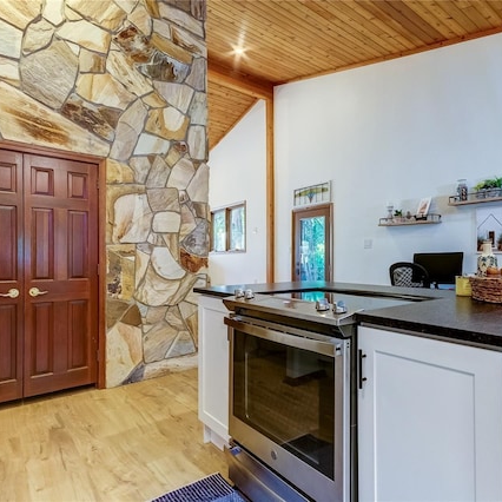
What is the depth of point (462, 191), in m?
4.219
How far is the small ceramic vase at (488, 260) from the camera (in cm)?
167.5
